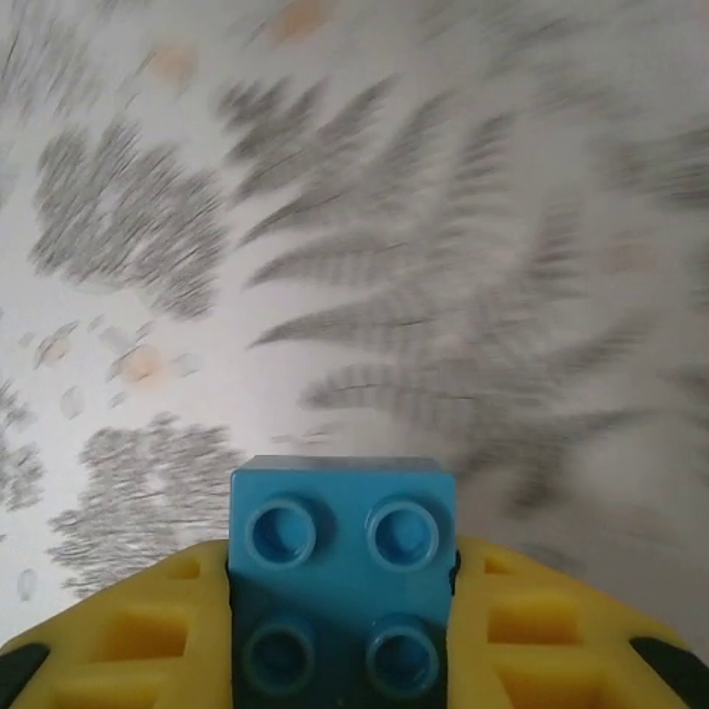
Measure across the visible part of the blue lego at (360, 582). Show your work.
Real size ≈ 2.9 cm
Endpoints: (231, 582), (449, 582)
Apparent size = 449 − 231 = 218 px
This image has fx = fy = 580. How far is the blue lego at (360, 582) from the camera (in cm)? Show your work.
Distance from the camera = focal length × real size ÷ apparent size = 580 × 2.9 ÷ 218 = 7.7 cm
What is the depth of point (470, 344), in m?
0.166
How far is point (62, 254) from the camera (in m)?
0.176
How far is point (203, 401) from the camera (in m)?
0.166
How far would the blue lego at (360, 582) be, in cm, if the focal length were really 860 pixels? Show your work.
Distance from the camera = focal length × real size ÷ apparent size = 860 × 2.9 ÷ 218 = 11.4 cm
